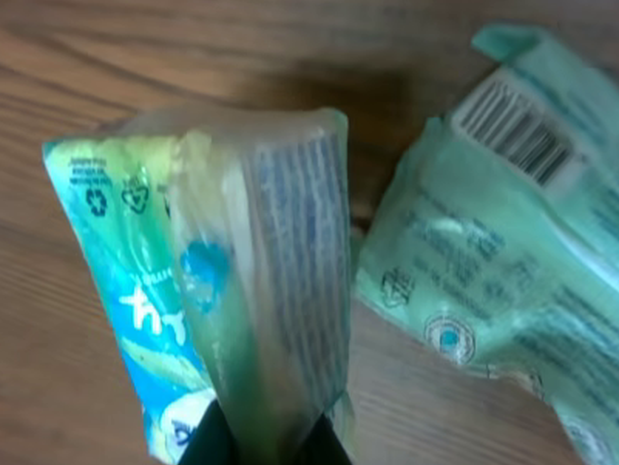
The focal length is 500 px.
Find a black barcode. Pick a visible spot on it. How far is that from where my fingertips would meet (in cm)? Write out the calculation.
Where the fingertips would meet: at (280, 429), depth ≈ 9.5 cm
Black barcode: at (503, 122), depth ≈ 10.8 cm
Forward = object depth − fingertip depth = 10.8 − 9.5 = 1.3 cm
Right of the fingertips ≈ 4.8 cm
Down from the fingertips ≈ -6.1 cm
Distance = √(forward² + right² + down²) = √(1.3² + 4.8² + (-6.1)²) = 7.9 cm
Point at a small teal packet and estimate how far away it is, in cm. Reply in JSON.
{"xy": [565, 260], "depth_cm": 10.7}
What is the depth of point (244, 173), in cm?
6.6
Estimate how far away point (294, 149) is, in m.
0.073
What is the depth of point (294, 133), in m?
0.074
